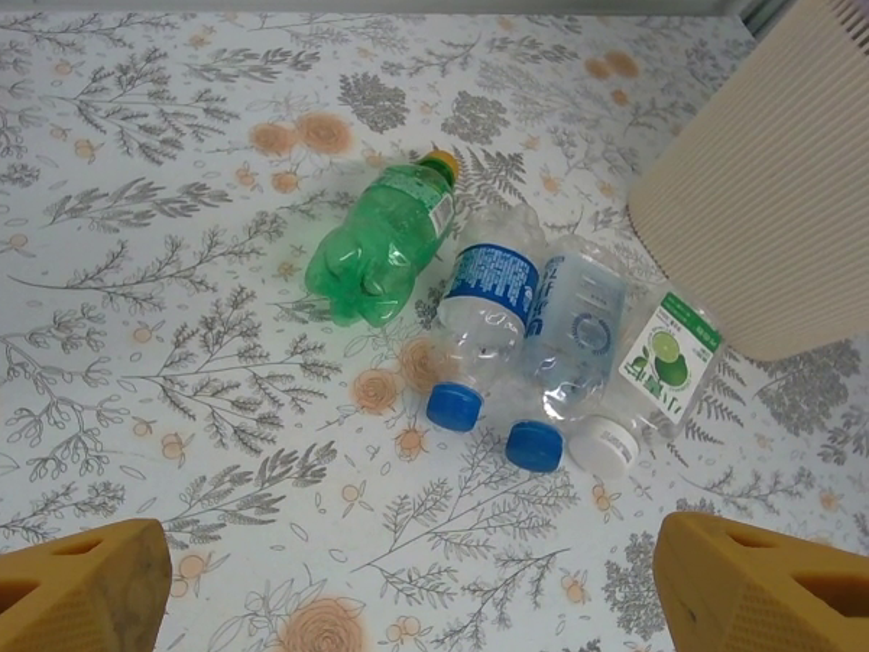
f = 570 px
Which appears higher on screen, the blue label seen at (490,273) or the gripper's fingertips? In the picture, the blue label seen at (490,273) appears higher than the gripper's fingertips.
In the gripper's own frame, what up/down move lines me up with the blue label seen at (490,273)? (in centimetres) The up/down move of the end effector in its own frame that lines it up with the blue label seen at (490,273) is 4.6 centimeters down.
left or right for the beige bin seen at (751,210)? Going by the photo, right.
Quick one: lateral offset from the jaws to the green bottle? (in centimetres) 2.3 centimeters left to line up with the green bottle.
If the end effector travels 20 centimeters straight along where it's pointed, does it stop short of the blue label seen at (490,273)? yes
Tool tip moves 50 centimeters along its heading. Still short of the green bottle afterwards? no
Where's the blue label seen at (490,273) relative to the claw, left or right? Right for the blue label seen at (490,273).
